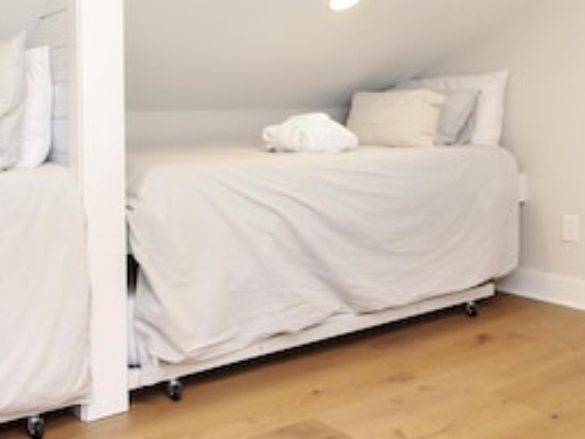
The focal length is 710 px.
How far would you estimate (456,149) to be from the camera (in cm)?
322

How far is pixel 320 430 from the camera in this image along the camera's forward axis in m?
2.13

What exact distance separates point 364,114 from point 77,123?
181 centimetres

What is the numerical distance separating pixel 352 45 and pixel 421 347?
1394 millimetres

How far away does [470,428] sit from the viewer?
86.1 inches

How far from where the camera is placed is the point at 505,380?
8.42ft

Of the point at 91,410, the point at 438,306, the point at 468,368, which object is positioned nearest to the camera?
the point at 91,410

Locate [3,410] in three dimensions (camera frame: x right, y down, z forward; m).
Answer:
(-0.79, 0.52, 1.94)

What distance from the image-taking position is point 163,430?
210 cm

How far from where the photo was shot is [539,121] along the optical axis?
11.5 feet

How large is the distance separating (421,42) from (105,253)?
2.12 metres

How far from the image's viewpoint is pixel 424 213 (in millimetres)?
3022

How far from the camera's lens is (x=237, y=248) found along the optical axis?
239 centimetres

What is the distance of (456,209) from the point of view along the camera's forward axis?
3163 mm

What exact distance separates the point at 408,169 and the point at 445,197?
0.87ft

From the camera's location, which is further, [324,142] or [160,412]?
[324,142]

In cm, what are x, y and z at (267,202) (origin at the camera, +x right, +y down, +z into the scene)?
(-9, -7, 246)

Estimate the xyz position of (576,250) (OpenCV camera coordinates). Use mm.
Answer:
(1279, 121, 3468)

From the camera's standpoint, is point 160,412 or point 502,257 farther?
point 502,257

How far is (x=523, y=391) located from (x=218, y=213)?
1134 millimetres

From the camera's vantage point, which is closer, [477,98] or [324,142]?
[324,142]

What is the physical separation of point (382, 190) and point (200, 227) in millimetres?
854

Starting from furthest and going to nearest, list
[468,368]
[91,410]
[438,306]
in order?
[438,306] > [468,368] > [91,410]
